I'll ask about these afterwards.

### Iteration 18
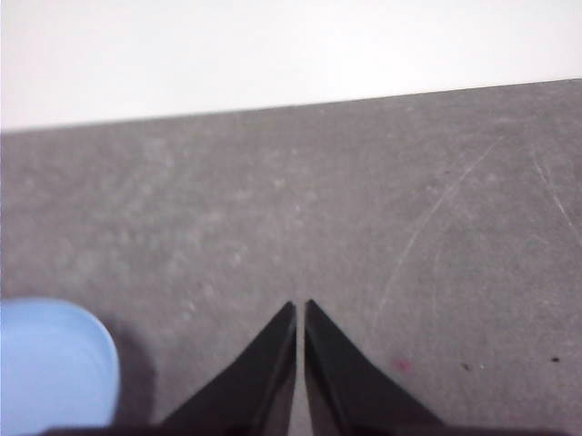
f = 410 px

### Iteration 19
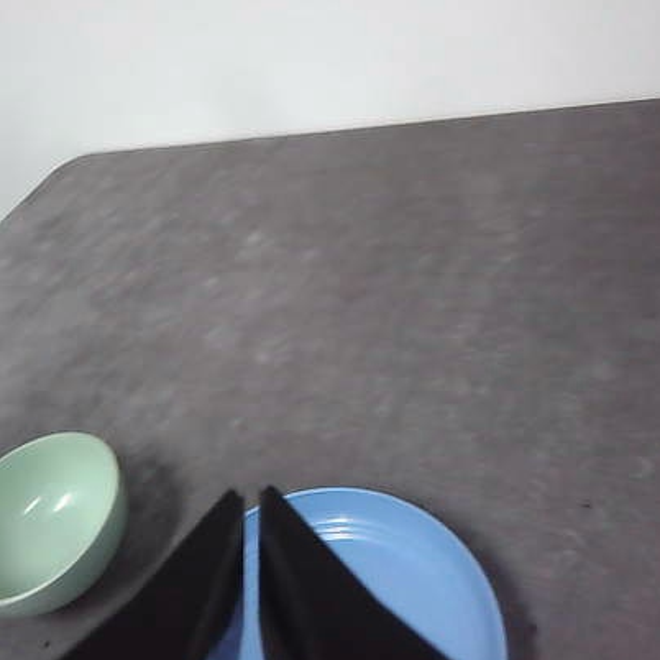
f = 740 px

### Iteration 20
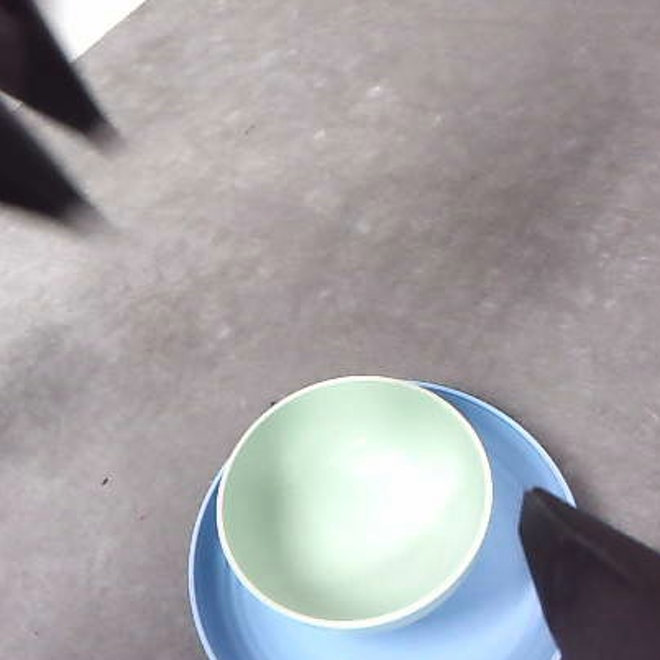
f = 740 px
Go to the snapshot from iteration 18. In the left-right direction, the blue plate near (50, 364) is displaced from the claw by 17.0 cm left.
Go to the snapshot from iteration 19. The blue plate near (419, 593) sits 33.5 cm from the gripper's fingertips.
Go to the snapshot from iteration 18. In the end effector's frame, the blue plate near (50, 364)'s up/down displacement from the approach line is 12.4 cm down.
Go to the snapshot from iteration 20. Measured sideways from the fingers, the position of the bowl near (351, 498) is 5.8 cm right.
